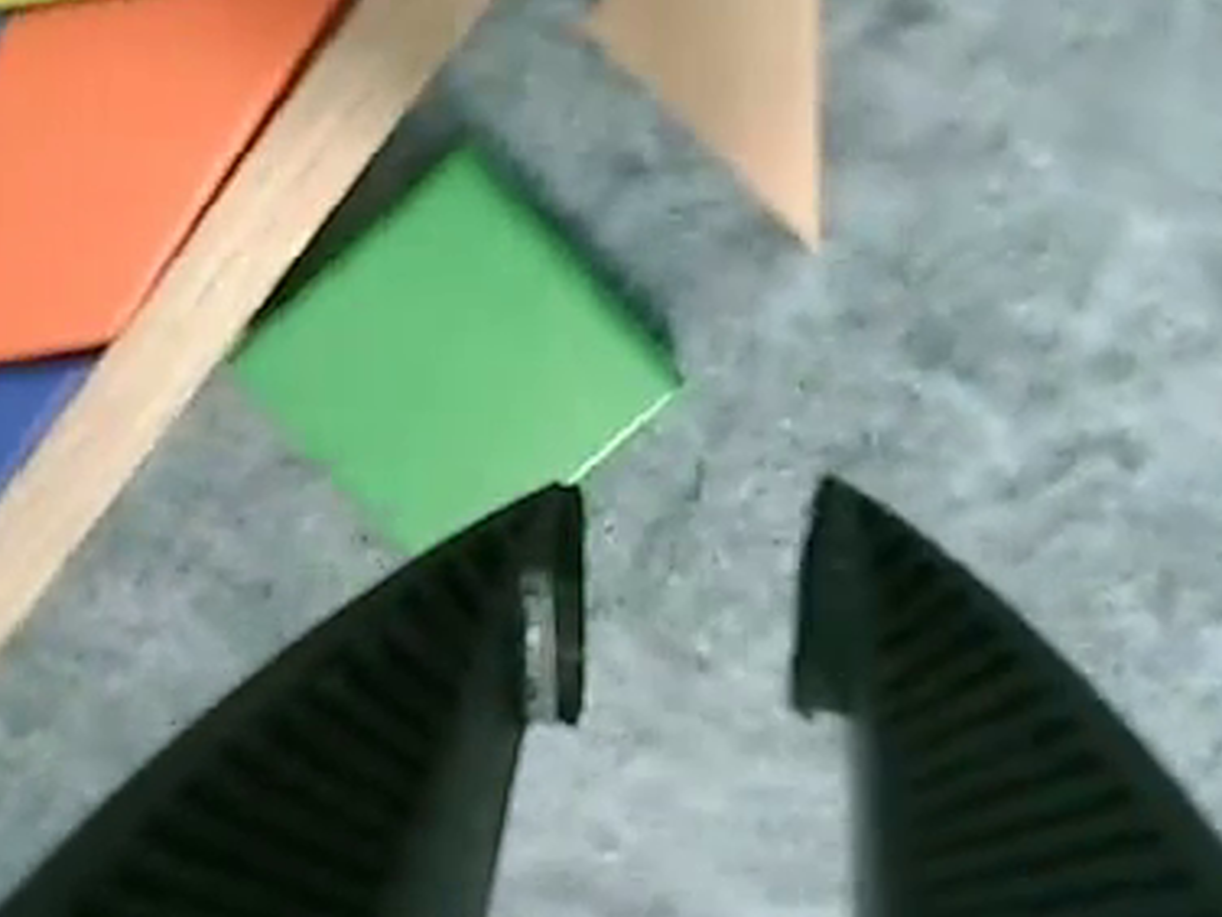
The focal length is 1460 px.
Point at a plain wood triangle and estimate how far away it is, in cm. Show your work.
Pixel: (739, 1)
Edge pixels: (593, 6), (820, 8)
Span in the image = √((820 − 593)² + (8 − 6)²) = 227 px
Physical span ≈ 2.3 cm
Distance = focal length × physical span / span in the image = 1460 × 2.3 / 227 = 14.8 cm
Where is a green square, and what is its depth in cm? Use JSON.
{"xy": [453, 349], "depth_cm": 15.6}
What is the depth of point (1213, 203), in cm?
16.4
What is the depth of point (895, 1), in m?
0.156
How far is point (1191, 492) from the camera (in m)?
0.173
